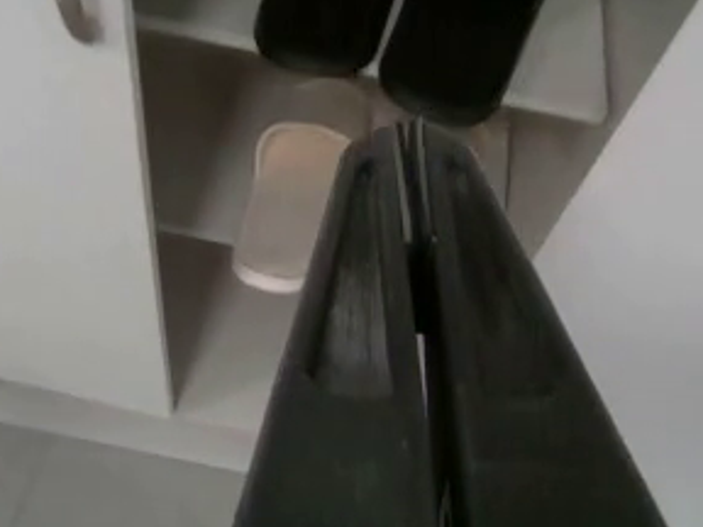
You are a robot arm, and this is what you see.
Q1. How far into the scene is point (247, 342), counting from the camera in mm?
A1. 797

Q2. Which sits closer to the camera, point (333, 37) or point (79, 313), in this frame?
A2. point (333, 37)

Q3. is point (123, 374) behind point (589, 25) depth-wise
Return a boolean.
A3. True

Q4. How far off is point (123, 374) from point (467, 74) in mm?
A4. 470

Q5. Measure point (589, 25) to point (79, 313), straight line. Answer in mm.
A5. 462

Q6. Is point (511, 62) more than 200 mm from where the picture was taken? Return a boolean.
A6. True

